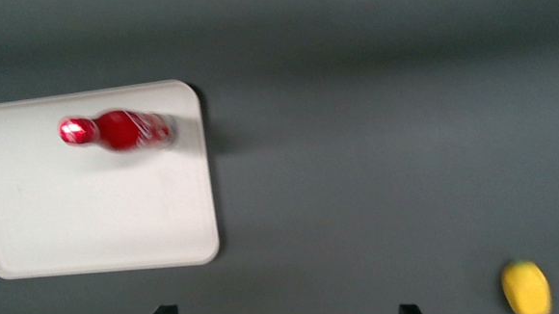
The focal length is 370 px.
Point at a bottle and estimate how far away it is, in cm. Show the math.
Position in the image: (120, 130)
Edge pixels: (117, 110), (117, 150)
Size in pixels = 150 − 110 = 40 px
Physical size ≈ 4.6 cm
Distance from the camera = focal length × physical size / size in pixels = 370 × 4.6 / 40 = 42.5 cm
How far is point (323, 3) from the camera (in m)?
0.497
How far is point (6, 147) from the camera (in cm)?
54.9
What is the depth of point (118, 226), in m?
0.555
